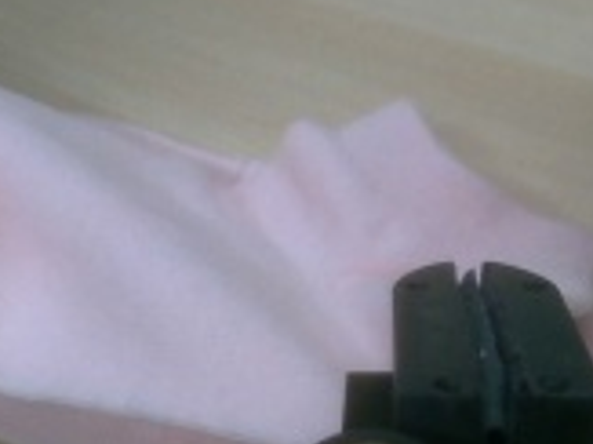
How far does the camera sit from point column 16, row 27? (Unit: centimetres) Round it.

26 centimetres

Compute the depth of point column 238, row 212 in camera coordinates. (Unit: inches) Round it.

7 inches

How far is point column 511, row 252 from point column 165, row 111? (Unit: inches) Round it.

4 inches

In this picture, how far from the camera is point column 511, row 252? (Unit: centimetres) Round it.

15 centimetres

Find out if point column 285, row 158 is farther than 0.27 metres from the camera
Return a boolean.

False

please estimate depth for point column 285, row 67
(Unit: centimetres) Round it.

21 centimetres

